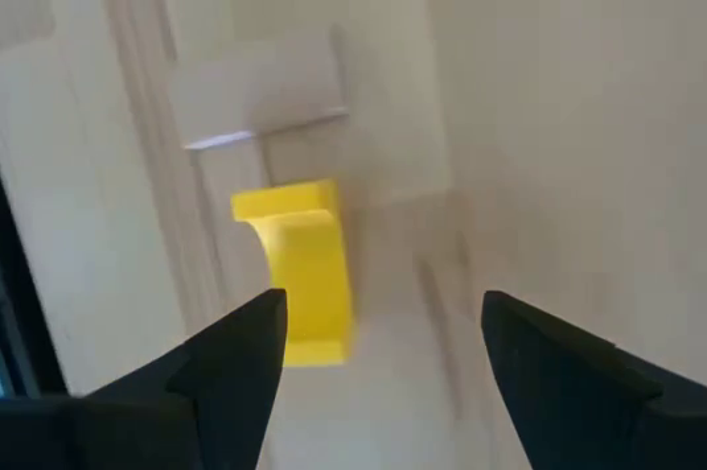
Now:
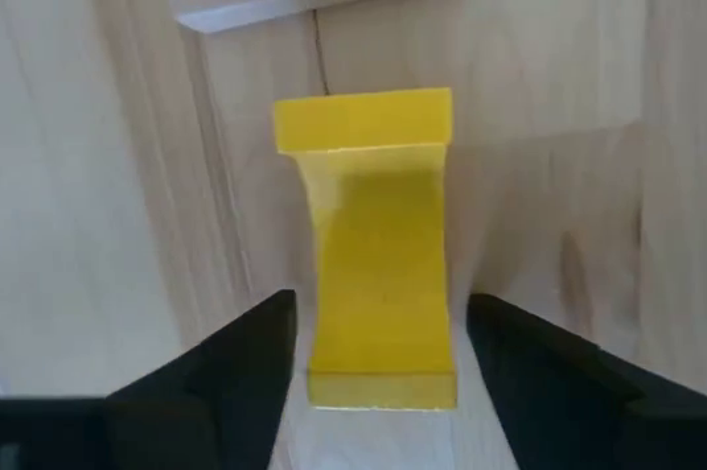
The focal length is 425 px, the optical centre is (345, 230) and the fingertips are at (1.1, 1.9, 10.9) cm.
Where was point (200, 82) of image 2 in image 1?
[198, 175]
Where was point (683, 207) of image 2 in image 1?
[488, 241]
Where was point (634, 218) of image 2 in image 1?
[460, 248]
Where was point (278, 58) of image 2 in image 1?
[242, 160]
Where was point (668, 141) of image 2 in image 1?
[471, 202]
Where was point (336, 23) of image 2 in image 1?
[274, 140]
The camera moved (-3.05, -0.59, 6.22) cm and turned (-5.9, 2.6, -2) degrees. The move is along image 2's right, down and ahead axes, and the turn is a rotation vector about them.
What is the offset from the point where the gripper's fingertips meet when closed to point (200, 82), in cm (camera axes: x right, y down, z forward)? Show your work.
Match in image 1: (198, 175)
Lens distortion: small
Without the rotation = (198, 175) rotated by (5.9, -2.6, 2) degrees = (176, 123)
Parallax in y = 123 - 82 = 41 px
Pixels from centre = 123 - 230 = -107 px
Depth = (focal length * move down - pixels from centre * move ahead) / parallax = (425 * (-0.59) - (-107) * 6.22) / 41 = (-250.75 - (-665.54)) / 41 = 414.79 / 41 = 10.1 cm
Right of the camera = (x - centre x) * depth / focal length = (200 - 345) * 10.1 / 425 = -3.4 cm
Down from the camera = (y - centre y) * depth / focal length = (82 - 230) * 10.1 / 425 = -3.5 cm
Offset = (right, down, depth) - fingertips = (-3.4, -3.5, 10.1) - (1.1, 1.9, 10.9) = (-4.5, -5.4, -0.8) cm
Would closing now pinch that exact spot? no
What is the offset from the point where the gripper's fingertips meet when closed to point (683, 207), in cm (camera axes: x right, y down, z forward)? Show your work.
Match in image 1: (488, 241)
Lens distortion: small
Without the rotation = (488, 241) rotated by (5.9, -2.6, 2) degrees = (467, 202)
Parallax in x = 467 - 683 = -216 px
Pixels from centre = 467 - 345 = 122 px
Depth = (focal length * move right - pixels from centre * move ahead) / parallax = (425 * (-3.05) - 122 * 6.22) / (-216) = (-1296.25 - 758.84) / (-216) = -2055.09 / (-216) = 9.5 cm
Right of the camera = (x - centre x) * depth / focal length = (683 - 345) * 9.5 / 425 = 7.6 cm
Down from the camera = (y - centre y) * depth / focal length = (207 - 230) * 9.5 / 425 = -0.5 cm
Offset = (right, down, depth) - fingertips = (7.6, -0.5, 9.5) - (1.1, 1.9, 10.9) = (6.5, -2.4, -1.4) cm
Would closing now pinch that exact spot? no
